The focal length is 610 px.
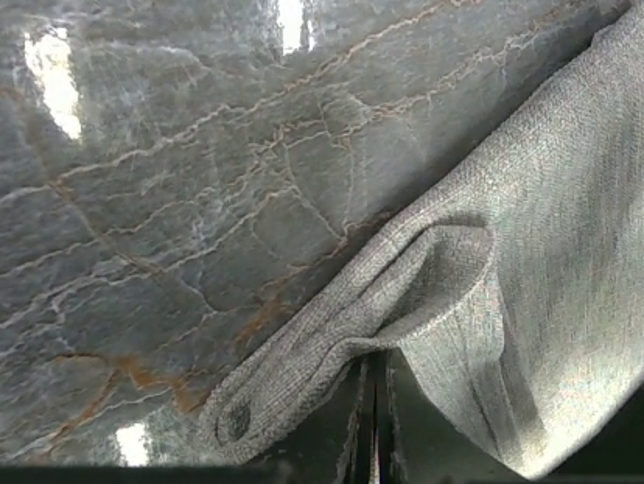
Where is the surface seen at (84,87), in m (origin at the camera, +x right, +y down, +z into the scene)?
(-0.034, -0.022, 0.093)

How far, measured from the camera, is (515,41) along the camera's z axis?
0.485 ft

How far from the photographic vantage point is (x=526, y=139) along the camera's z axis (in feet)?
0.51

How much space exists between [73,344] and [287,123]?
0.177 ft

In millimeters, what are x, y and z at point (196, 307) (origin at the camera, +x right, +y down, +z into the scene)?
(-24, 13, 119)

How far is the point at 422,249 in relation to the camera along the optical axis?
0.14m

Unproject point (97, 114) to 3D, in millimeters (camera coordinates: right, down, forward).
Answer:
(-33, -19, 95)

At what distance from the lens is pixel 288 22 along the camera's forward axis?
0.11 m

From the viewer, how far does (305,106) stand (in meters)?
0.12

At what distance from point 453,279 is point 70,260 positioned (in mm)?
87

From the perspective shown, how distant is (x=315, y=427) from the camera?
0.09 metres

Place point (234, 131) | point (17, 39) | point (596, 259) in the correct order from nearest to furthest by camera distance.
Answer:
1. point (17, 39)
2. point (234, 131)
3. point (596, 259)

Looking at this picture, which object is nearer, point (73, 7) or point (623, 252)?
point (73, 7)

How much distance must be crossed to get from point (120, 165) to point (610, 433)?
0.13 metres

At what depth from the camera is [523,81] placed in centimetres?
15.6

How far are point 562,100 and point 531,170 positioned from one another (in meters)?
0.02

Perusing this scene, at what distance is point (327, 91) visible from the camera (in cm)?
11.9

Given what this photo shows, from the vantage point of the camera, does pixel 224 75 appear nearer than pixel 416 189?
Yes

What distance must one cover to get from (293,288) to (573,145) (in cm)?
9.2

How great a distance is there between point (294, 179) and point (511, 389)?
0.413 feet

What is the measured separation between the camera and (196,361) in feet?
0.41

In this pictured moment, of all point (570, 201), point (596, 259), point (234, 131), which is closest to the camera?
point (234, 131)

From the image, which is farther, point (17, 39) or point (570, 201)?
point (570, 201)
